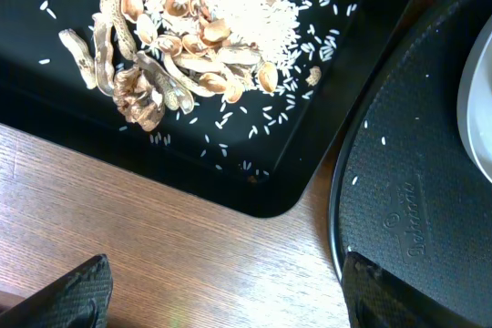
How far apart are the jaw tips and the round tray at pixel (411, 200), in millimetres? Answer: Approximately 211 mm.
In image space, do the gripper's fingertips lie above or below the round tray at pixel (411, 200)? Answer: Below.
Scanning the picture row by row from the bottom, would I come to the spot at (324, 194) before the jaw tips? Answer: No.
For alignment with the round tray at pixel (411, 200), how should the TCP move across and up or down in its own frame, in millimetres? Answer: Right: 151 mm, down: 61 mm.
